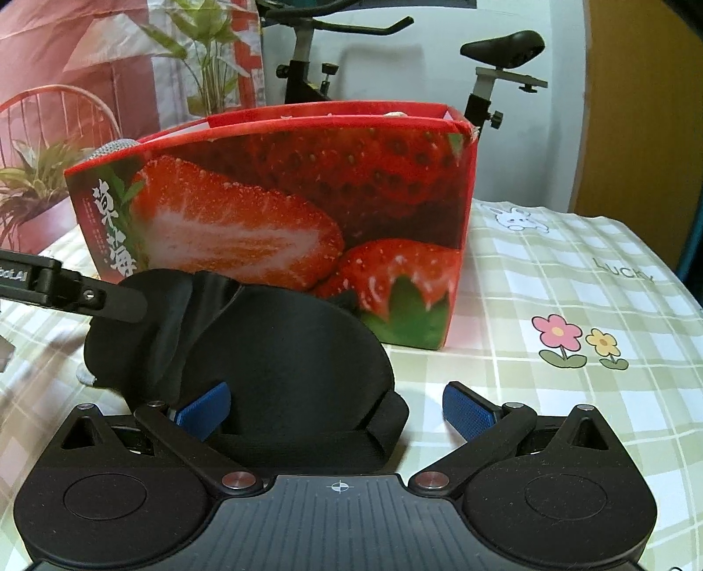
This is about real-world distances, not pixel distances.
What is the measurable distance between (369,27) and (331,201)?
3.880 feet

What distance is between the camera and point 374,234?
6.06 inches

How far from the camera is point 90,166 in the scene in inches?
6.89

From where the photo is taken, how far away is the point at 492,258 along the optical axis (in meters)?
0.270

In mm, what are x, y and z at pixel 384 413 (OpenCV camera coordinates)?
(18, 39, 117)

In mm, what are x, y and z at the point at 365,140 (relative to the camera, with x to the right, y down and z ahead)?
(12, -71, 127)

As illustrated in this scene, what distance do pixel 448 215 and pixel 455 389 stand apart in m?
0.076

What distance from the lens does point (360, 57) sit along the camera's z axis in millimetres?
985

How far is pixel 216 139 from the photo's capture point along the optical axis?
0.143 metres

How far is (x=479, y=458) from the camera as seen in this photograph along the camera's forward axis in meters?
0.061

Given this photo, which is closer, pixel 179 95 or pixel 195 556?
pixel 195 556

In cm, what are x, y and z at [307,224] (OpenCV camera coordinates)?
(-1.5, -4.2, 16.1)

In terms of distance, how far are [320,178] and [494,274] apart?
0.177 metres

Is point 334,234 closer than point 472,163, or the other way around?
point 472,163

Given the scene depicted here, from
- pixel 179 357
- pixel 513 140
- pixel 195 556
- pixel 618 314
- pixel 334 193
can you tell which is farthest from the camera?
pixel 513 140

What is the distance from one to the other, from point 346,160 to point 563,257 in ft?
0.864

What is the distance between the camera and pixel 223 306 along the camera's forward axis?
0.176 meters

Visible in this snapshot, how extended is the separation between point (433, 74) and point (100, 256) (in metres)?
1.186

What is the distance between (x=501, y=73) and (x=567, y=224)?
0.599m

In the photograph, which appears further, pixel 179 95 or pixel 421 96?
pixel 421 96

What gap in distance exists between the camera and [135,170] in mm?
167

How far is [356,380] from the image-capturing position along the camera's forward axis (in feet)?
0.416

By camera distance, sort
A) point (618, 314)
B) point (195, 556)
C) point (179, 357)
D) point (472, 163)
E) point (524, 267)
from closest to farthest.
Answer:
point (195, 556)
point (472, 163)
point (179, 357)
point (618, 314)
point (524, 267)
